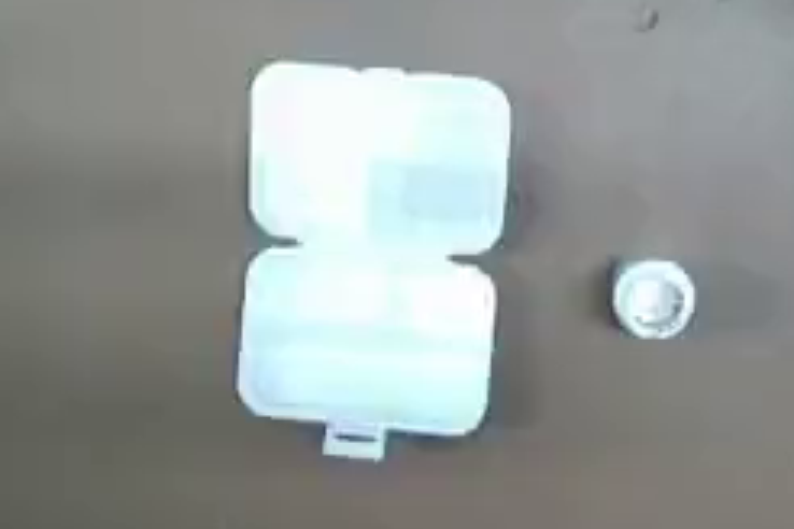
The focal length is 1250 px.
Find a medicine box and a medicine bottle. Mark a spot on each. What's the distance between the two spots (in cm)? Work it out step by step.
Medicine box: at (372, 256), depth ~ 54.3 cm
Medicine bottle: at (653, 301), depth ~ 52.1 cm
Offset across the image ~ 12.1 cm
Depth offset = 54.3 - 52.1 = 2.2 cm
Distance = sqrt(offset across the image**2 + depth offset**2) = sqrt(12.1**2 + 2.2**2) = 12.3 cm
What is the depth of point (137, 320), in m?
0.568
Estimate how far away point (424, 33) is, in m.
0.536
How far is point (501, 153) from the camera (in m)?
0.527
